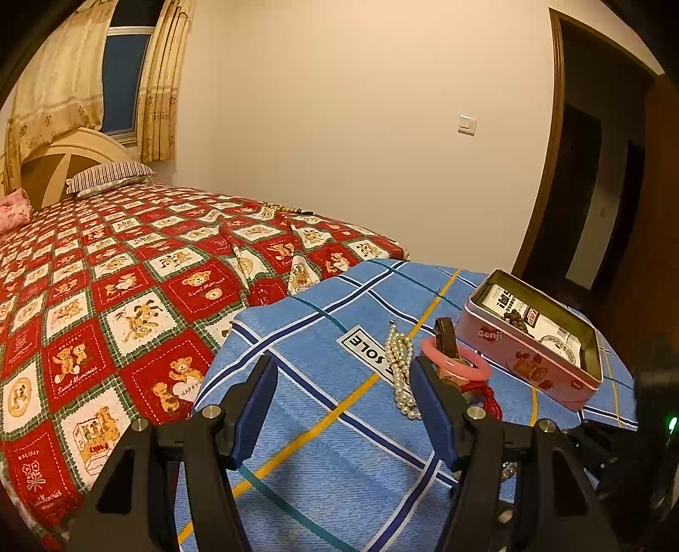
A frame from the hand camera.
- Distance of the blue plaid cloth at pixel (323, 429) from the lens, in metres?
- Estimated at 0.155 metres.
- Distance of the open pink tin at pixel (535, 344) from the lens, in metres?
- Estimated at 0.210 metres.
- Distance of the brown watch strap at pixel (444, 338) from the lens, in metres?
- Estimated at 0.225 metres.
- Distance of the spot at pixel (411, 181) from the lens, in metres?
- Estimated at 1.274 metres.
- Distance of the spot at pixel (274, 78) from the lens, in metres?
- Estimated at 1.305 metres.
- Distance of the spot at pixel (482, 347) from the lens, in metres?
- Estimated at 0.257 metres.
